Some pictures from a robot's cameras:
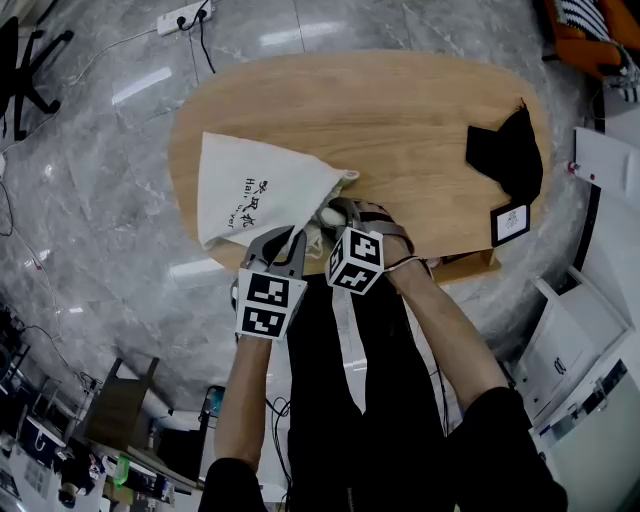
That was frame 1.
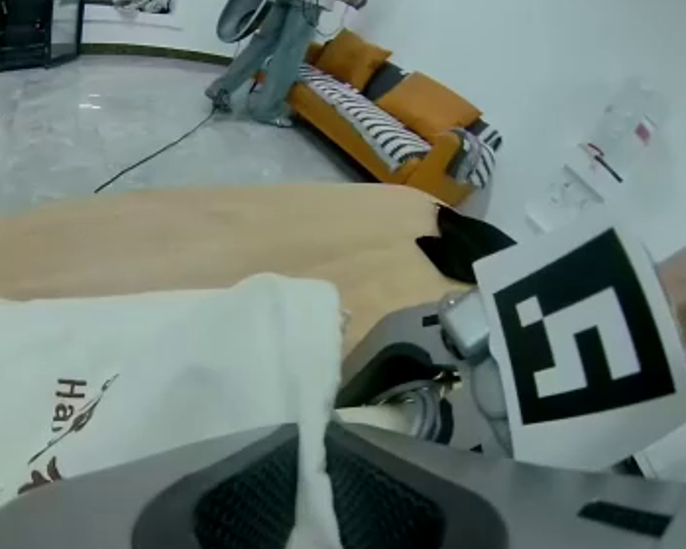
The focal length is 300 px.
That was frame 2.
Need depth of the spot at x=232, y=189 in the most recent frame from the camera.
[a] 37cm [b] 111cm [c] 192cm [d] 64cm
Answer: [a]
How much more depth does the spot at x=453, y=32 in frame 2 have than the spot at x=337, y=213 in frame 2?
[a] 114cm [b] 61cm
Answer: [a]
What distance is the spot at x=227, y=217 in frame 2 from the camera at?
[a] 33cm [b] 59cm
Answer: [a]
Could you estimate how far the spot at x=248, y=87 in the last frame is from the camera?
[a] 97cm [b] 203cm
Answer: [b]
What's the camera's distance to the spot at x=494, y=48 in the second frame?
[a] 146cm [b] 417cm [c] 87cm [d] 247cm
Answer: [a]
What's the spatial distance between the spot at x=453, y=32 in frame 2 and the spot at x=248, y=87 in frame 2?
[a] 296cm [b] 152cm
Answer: [b]
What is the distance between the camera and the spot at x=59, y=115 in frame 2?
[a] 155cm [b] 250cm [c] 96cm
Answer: [c]
